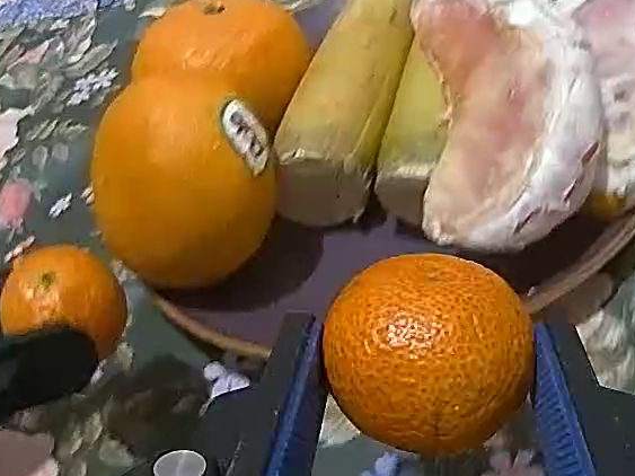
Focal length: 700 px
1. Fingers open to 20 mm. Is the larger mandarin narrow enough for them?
no
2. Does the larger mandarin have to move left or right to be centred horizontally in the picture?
left
